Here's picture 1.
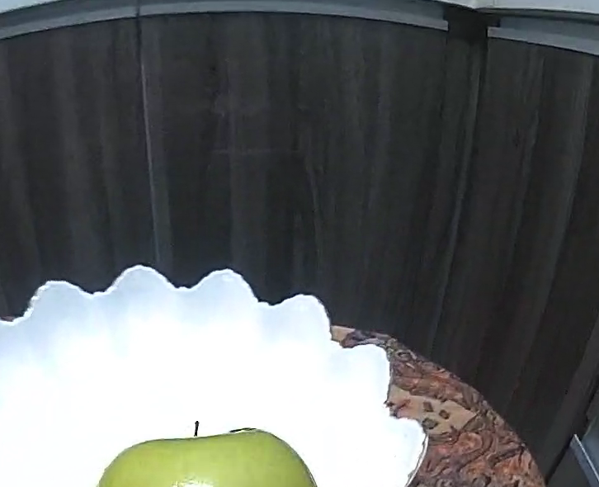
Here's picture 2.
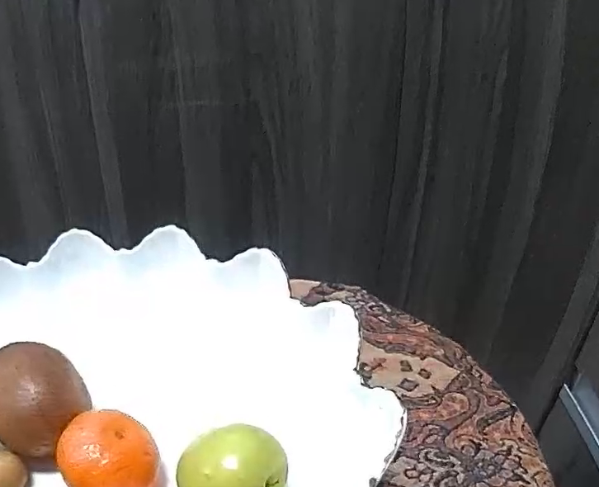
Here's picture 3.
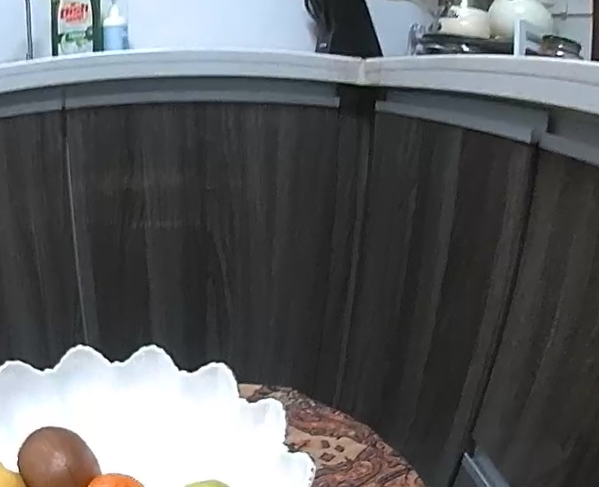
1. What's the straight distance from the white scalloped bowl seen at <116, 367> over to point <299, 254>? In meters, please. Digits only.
0.466
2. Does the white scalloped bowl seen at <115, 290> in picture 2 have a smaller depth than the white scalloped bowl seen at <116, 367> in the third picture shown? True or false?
true
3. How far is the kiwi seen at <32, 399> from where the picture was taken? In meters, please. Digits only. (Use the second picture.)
0.205
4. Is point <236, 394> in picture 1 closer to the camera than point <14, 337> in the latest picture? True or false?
true
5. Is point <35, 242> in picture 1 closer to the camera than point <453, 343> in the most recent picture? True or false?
false
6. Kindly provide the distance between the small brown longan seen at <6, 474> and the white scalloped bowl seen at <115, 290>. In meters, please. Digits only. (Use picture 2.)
0.134
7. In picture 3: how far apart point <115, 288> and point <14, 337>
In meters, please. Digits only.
0.195
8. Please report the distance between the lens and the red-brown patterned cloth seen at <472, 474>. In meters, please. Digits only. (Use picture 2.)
0.243
